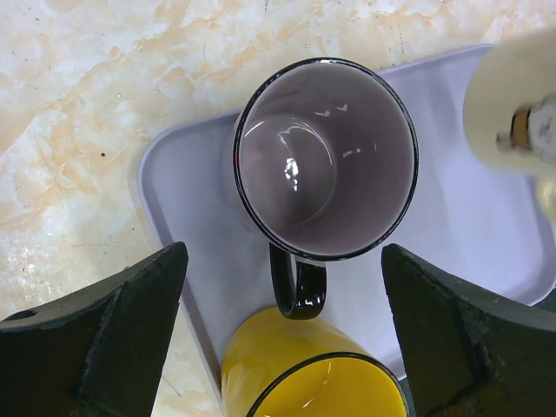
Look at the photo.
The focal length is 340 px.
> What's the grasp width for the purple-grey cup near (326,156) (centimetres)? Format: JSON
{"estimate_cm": 8.4}
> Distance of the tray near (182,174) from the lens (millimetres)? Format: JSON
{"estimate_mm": 214}
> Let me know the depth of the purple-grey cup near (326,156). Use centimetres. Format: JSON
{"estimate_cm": 23.1}
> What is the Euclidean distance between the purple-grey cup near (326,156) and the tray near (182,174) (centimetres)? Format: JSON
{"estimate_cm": 9.5}
